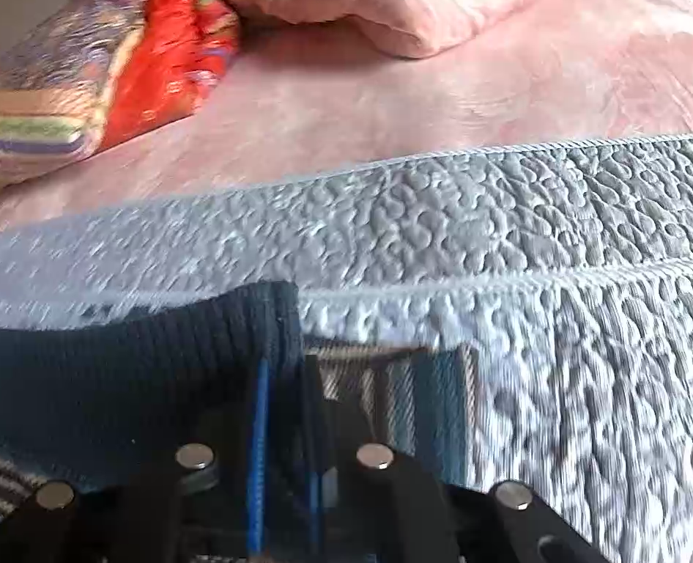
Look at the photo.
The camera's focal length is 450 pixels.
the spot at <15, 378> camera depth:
17 cm.
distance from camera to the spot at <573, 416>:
25 cm.
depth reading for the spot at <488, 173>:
40 cm.
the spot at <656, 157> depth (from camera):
35 cm.
